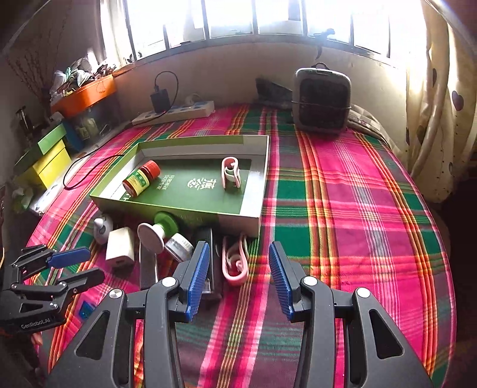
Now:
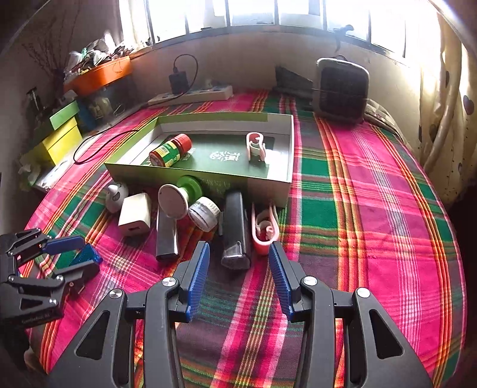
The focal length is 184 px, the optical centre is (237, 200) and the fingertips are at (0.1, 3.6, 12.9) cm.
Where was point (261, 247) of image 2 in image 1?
[231, 281]
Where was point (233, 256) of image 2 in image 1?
[204, 292]
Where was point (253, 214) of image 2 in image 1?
[224, 249]
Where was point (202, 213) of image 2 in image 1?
[176, 250]
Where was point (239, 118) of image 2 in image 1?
[216, 141]
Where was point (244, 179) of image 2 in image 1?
[214, 215]
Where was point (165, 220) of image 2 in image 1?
[146, 253]
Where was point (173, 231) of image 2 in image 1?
[154, 264]
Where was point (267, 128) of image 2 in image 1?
[243, 151]
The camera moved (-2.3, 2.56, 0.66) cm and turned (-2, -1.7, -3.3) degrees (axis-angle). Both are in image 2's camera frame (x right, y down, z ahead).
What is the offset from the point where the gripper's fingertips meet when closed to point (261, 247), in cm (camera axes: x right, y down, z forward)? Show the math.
In image 1: (231, 281)
Lens distortion: small
Without the rotation = (231, 281) rotated by (2, 1.7, 3.3) degrees = (232, 273)
Disparity in x = 232 − 261 = -29 px
Pixels from centre = 232 − 237 = -5 px
Depth = (focal length × move right − pixels from centre × move ahead) ÷ disparity = (184 × (-2.3) − (-5) × 0.66) ÷ (-29) = (-423.2 − (-3.3)) ÷ (-29) = -419.9 ÷ (-29) = 14.5 cm
Right of the camera = (x − centre x) × depth ÷ focal length = (261 − 237) × 14.5 ÷ 184 = 1.9 cm
Down from the camera = (y − centre y) × depth ÷ focal length = (247 − 200) × 14.5 ÷ 184 = 3.7 cm
From the fingertips = (right, down, depth) − fingertips = (1.9, 3.7, 14.5) − (0.1, 3.6, 12.9) = (1.8, 0.1, 1.6) cm
Between the fingers? maybe
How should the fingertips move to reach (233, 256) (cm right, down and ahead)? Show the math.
In image 1: (204, 292)
Lens distortion: too large to triangulate
Estimated depth ≈ 12.2 cm
Right of the camera = (x − centre x) × depth ÷ focal length = (233 − 237) × 12.2 ÷ 184 = -0.3 cm
Down from the camera = (y − centre y) × depth ÷ focal length = (256 − 200) × 12.2 ÷ 184 = 3.7 cm
From the fingertips = (right, down, depth) − fingertips = (-0.3, 3.7, 12.2) − (0.1, 3.6, 12.9) = (-0.4, 0.1, -0.7) cm
Between the fingers? yes
